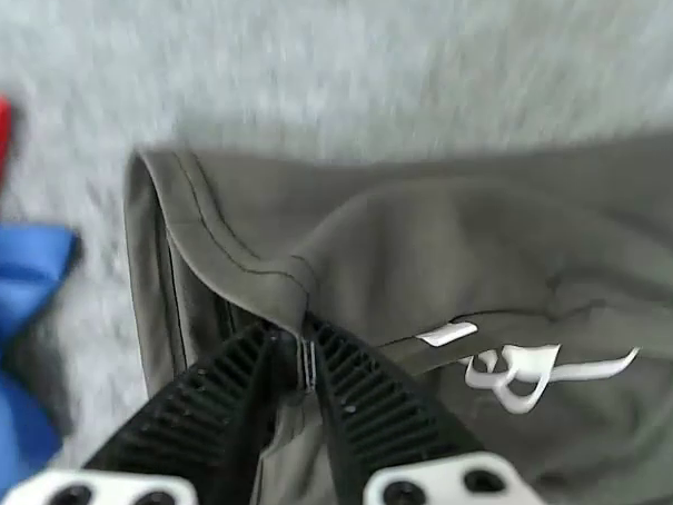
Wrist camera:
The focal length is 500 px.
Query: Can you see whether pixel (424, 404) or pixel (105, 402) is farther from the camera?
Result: Pixel (105, 402)
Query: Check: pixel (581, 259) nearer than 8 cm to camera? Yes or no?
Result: No
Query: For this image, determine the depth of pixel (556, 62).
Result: 21.1 cm
